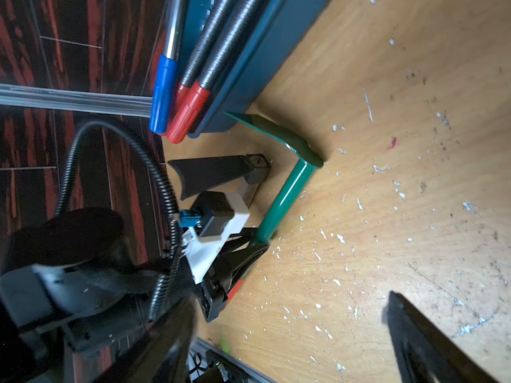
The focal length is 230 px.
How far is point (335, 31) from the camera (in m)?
0.238
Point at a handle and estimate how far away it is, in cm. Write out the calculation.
Pixel: (167, 67)
Edges: (156, 132), (168, 58)
Size in the image = √((168 - 156)² + (132 - 58)²) = 75 px
Real size ≈ 10.6 cm
Distance from the camera = focal length × real size / size in the image = 230 × 10.6 / 75 = 32.5 cm
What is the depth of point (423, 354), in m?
0.072
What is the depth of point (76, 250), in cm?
16.9
